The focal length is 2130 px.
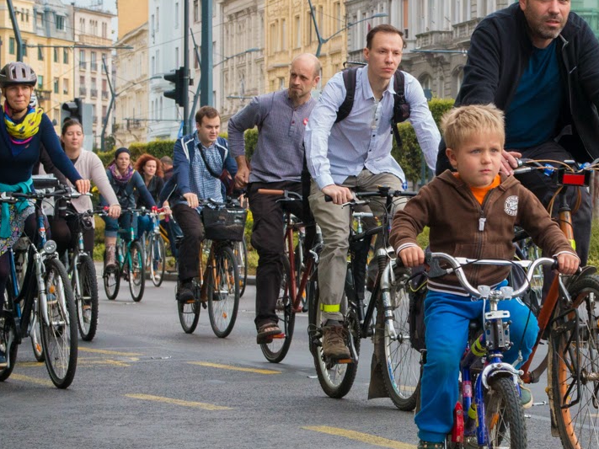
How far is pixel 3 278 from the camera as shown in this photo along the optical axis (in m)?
13.0

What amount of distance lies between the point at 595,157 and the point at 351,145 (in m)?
2.32

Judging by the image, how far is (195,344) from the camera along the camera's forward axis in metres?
16.7

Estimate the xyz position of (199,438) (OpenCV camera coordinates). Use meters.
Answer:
(-0.45, 0.96, 9.65)

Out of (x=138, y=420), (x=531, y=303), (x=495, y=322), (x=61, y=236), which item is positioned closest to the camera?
(x=495, y=322)

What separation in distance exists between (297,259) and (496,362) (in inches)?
261

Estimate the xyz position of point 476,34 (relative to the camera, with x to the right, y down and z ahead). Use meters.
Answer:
(0.77, -0.83, 9.27)

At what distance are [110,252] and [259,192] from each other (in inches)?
481

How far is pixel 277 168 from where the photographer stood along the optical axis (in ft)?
44.8

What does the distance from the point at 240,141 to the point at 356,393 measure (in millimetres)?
3930

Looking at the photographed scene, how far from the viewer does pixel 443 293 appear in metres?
7.15

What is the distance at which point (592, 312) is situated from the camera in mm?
7365

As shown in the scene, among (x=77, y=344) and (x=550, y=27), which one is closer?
(x=550, y=27)

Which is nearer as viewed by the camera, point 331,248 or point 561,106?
point 561,106

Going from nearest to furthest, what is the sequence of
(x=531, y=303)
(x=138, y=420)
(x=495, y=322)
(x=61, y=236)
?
(x=495, y=322)
(x=531, y=303)
(x=138, y=420)
(x=61, y=236)

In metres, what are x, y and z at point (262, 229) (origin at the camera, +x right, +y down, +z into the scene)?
(-0.23, 0.03, 13.63)

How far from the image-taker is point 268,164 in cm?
1370

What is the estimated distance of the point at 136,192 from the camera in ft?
72.9

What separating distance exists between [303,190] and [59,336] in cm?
170

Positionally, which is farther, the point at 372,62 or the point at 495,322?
the point at 372,62

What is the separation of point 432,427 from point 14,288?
631cm

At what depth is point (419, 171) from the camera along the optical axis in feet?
194

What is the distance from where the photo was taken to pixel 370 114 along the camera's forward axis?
37.7 ft
